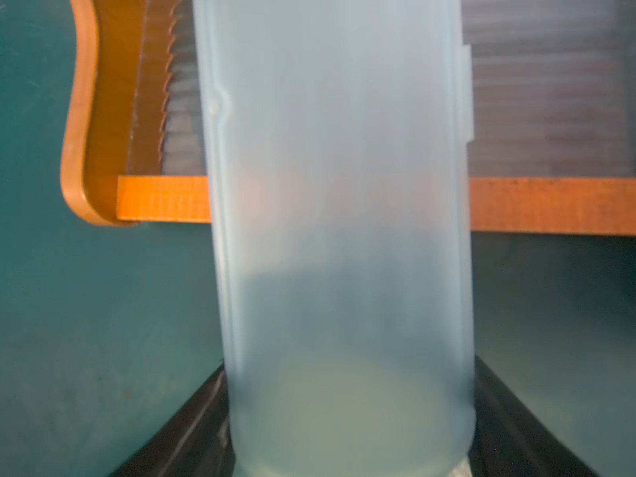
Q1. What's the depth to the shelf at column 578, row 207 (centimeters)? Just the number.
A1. 9.5

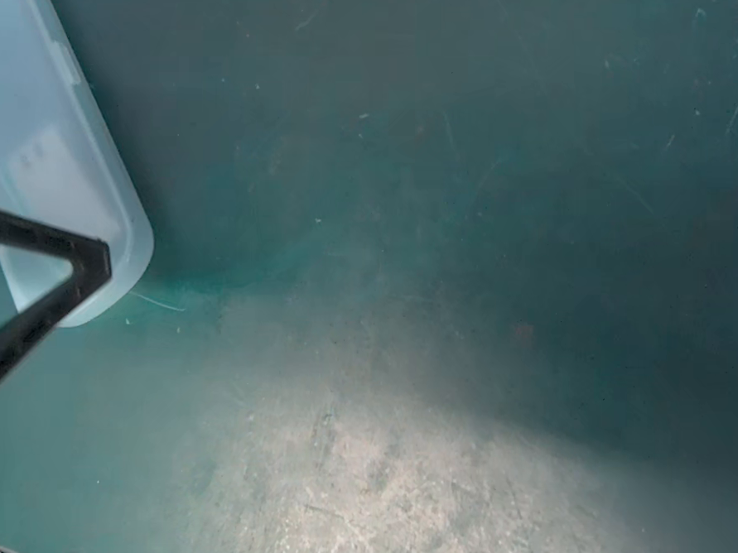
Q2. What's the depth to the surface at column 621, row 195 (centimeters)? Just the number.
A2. 20.9

